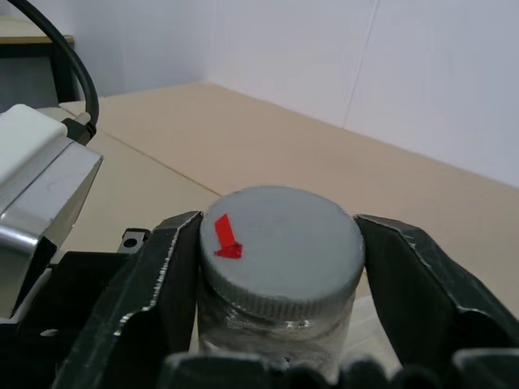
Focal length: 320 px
Do you know how wide the round grey lid is? Answer: Around 1.6 inches.
Give me the depth of the round grey lid. Answer: Around 3.4 inches.
